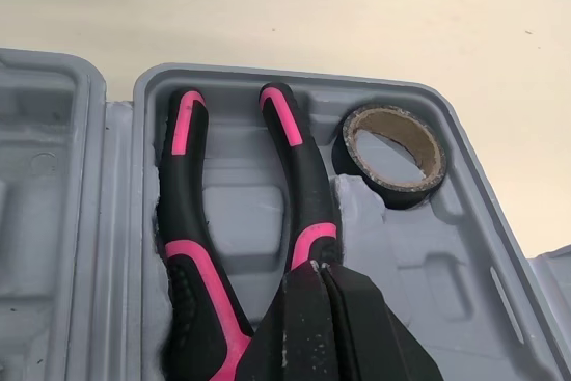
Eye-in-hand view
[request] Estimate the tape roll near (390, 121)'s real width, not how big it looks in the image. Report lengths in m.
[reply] 0.041 metres
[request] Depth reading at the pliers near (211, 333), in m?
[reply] 0.097 metres
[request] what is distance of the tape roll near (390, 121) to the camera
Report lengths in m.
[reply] 0.157 metres
